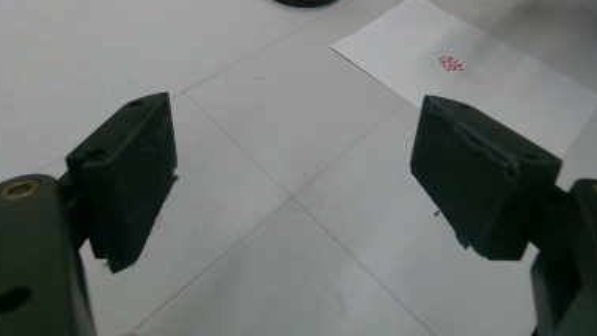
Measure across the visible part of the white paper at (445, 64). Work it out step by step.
Real size ≈ 14.5 cm
Edges: (372, 23), (573, 137)
Size in the image = √((573 − 372)² + (137 − 23)²) = 231 px
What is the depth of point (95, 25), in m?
0.233
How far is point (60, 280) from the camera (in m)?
0.050
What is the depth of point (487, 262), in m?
0.153
